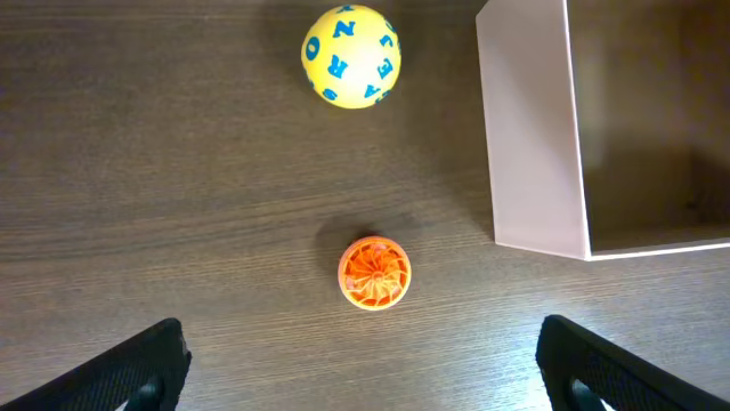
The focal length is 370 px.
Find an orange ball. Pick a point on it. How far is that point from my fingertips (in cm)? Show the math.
Where the fingertips would meet: at (362, 337), depth ~ 9.5 cm
Orange ball: at (375, 273), depth ~ 25.7 cm
Ahead = object depth - fingertip depth = 25.7 - 9.5 = 16.2 cm
Right of the fingertips ~ 0.7 cm
Down from the fingertips ~ 1.3 cm
Distance = sqrt(ahead**2 + right**2 + down**2) = sqrt(16.2**2 + 0.7**2 + 1.3**2) = 16.3 cm
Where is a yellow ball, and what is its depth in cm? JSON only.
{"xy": [350, 56], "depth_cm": 22.5}
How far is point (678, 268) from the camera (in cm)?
31.5
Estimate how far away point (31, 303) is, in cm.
25.7
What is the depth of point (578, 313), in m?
0.304
